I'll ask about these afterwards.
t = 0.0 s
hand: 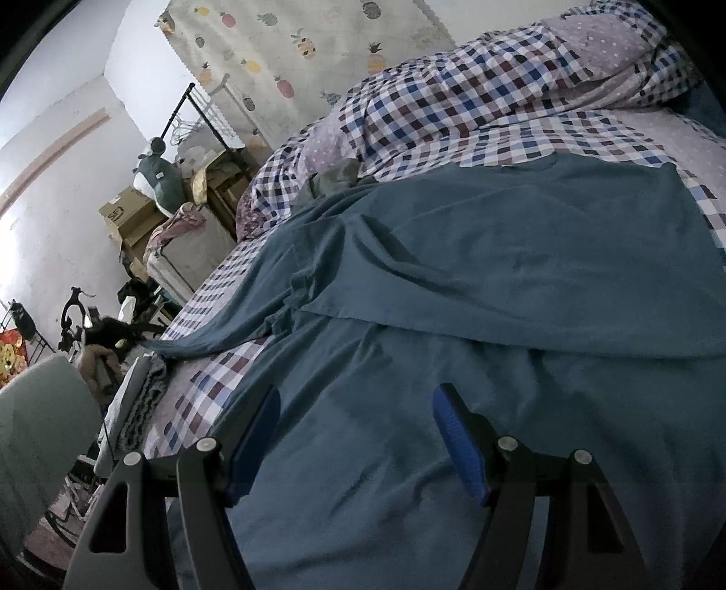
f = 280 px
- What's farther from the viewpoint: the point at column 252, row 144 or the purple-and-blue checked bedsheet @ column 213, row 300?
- The point at column 252, row 144
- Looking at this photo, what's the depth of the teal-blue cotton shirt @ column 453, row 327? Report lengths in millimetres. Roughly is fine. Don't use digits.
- One hundred eighty-three millimetres
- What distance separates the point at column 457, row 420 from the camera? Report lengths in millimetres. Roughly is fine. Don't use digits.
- Eighty-six millimetres
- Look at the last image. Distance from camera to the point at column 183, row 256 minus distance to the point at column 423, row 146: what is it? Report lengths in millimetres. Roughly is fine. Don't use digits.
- Five hundred forty-three millimetres
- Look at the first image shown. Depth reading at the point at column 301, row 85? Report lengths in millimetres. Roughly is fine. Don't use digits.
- Nine hundred thirty millimetres
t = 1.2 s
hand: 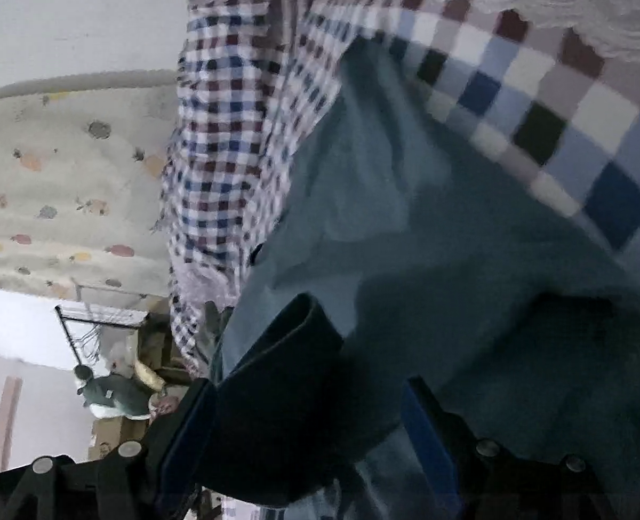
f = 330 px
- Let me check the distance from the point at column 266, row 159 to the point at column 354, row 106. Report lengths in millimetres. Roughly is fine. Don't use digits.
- Four hundred thirty-four millimetres
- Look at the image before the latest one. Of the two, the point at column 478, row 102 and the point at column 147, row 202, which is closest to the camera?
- The point at column 478, row 102
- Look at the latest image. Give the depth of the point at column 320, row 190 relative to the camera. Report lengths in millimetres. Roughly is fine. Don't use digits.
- Three hundred millimetres
